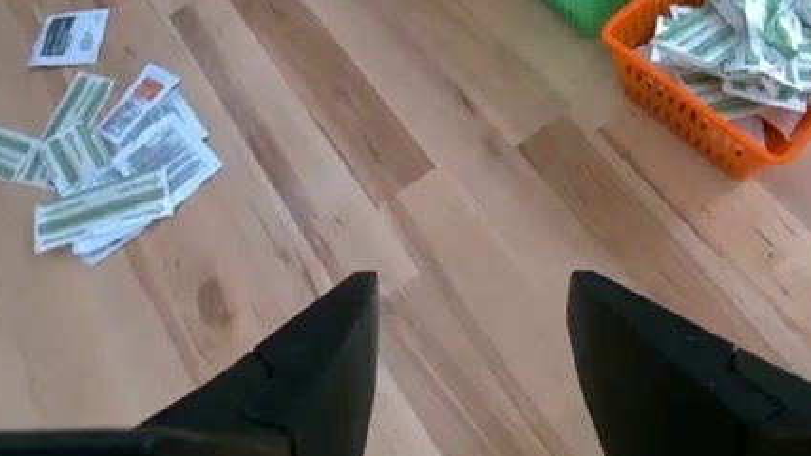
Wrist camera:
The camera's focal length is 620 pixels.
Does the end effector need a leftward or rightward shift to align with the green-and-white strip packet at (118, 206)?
Left.
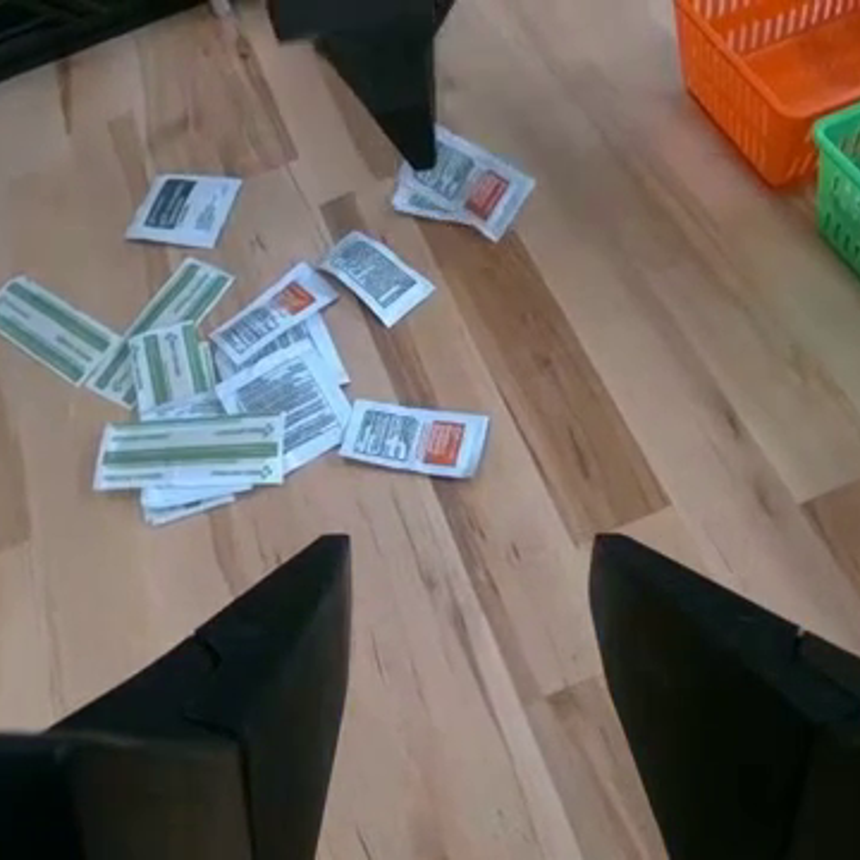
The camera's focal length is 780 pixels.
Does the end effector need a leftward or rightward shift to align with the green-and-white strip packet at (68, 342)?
Left.
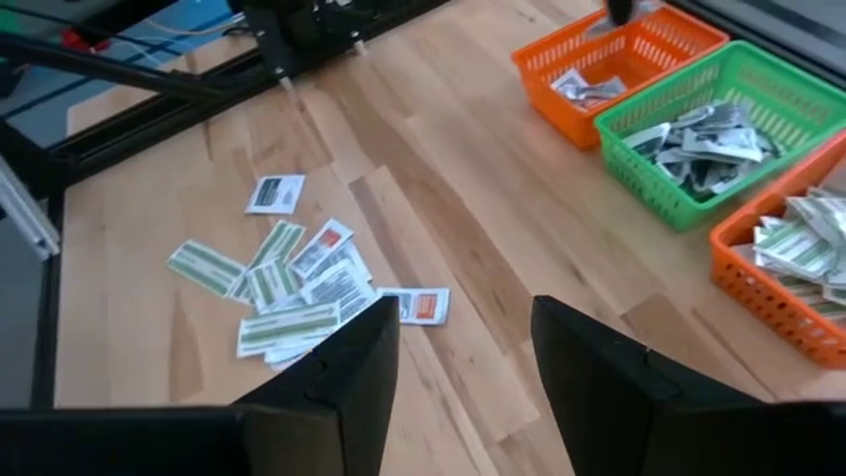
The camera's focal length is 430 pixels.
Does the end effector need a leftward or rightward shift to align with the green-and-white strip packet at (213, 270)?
Left.
